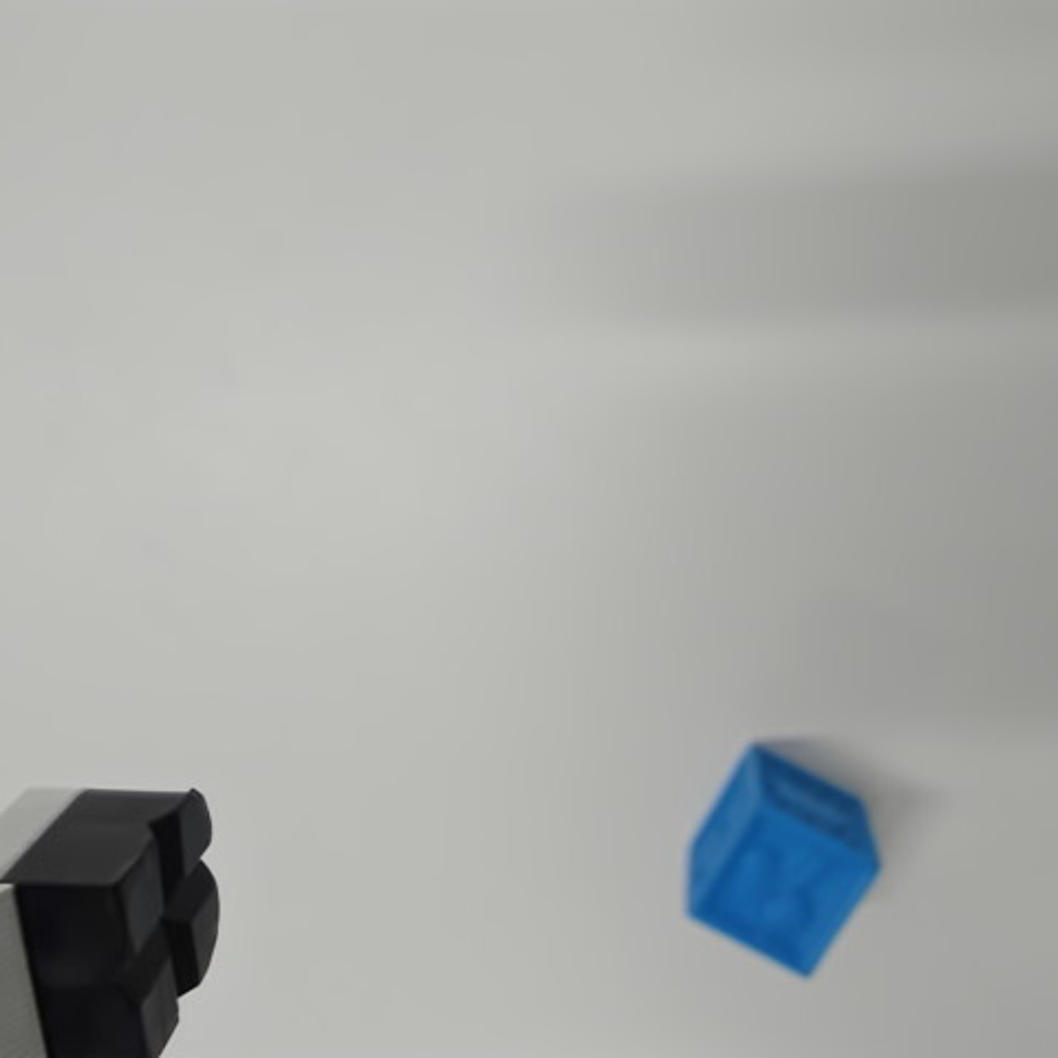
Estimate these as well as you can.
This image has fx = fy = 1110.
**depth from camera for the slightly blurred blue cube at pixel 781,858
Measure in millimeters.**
417 mm

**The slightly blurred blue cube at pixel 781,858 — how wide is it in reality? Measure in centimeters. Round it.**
7 cm

